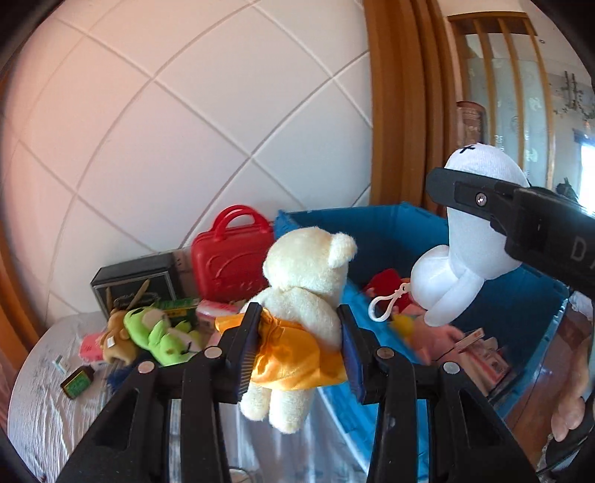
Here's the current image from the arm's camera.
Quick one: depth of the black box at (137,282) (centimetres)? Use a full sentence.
The image puts the black box at (137,282) at a depth of 51.6 cm.
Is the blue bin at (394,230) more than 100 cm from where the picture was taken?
nope
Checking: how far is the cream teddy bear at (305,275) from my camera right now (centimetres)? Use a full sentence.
Relative to the camera, the cream teddy bear at (305,275) sits at a depth of 11.1 cm.
